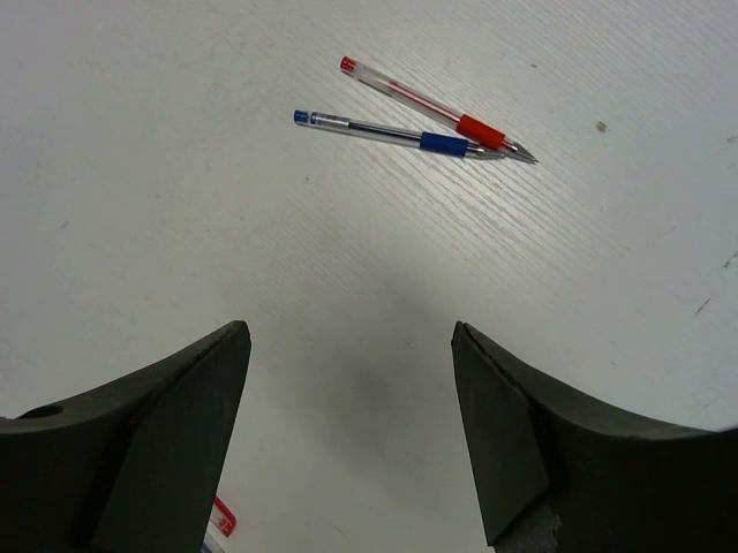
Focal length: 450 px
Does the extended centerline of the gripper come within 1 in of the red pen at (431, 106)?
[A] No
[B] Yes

[A]

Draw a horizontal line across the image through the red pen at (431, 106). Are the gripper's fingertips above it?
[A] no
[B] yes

[A]

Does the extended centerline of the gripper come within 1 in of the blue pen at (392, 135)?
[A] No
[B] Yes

[A]

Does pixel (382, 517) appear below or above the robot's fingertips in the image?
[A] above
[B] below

[B]

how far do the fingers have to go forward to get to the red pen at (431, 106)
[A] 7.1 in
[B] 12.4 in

[A]

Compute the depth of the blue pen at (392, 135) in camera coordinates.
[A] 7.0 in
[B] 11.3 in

[B]

